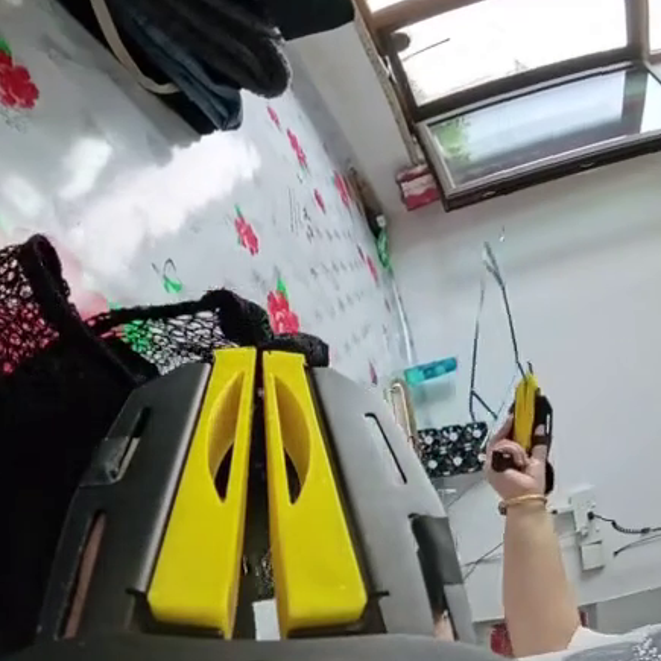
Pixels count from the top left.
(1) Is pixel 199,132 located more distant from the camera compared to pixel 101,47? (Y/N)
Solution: Y
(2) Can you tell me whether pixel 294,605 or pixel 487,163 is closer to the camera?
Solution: pixel 294,605
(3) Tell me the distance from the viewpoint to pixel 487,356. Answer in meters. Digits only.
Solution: 1.86
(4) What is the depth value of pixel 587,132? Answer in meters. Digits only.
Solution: 1.97
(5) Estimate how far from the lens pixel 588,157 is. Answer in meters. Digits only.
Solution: 1.71
